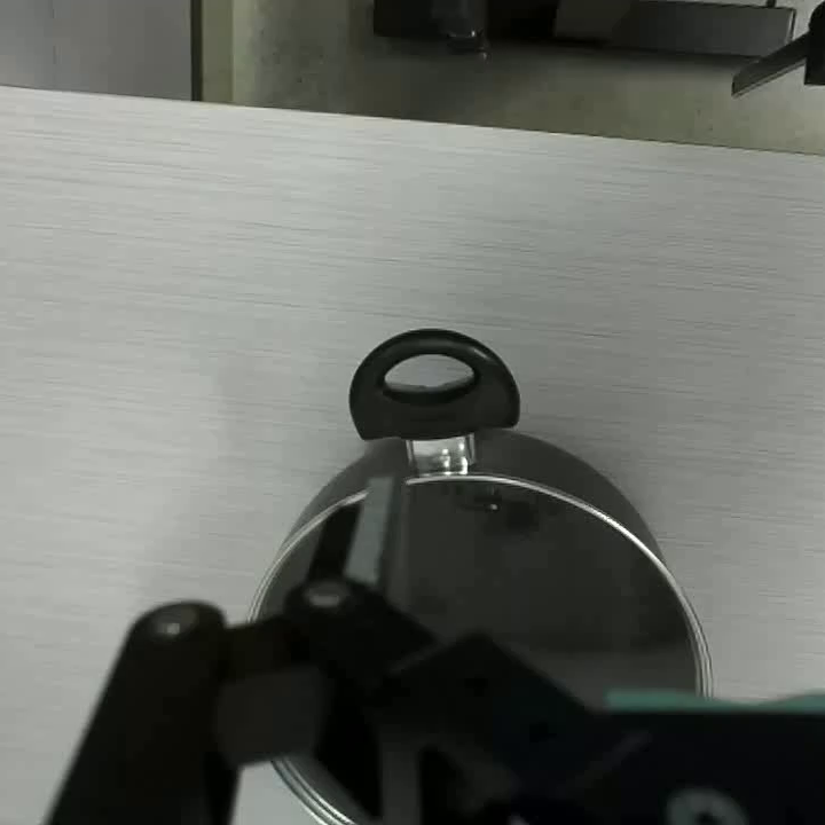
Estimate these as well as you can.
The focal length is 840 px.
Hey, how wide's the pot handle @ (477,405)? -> ~5.5 centimeters
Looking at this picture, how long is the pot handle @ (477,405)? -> ~7.9 centimeters
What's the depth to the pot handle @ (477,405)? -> ~40.3 centimeters
